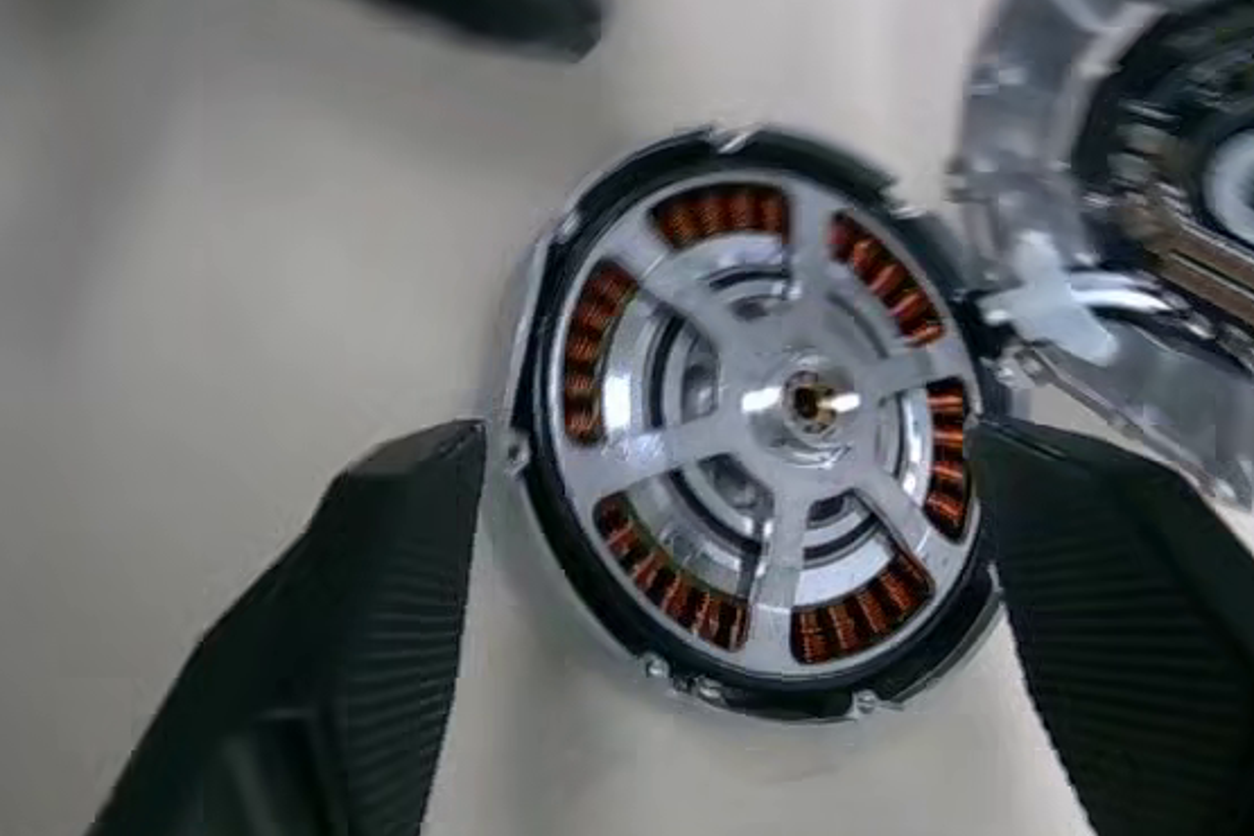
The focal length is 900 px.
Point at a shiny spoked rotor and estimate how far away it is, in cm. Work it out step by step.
Location: (755, 396)
Edge pixels: (750, 139), (764, 710)
Span in pixels = √((764 − 750)² + (710 − 139)²) = 571 px
Real span ≈ 9.4 cm
Depth = focal length × real span / span in pixels = 900 × 9.4 / 571 = 14.8 cm
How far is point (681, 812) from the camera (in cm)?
14.2
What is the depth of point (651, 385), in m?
0.143
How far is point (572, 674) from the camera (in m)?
0.143
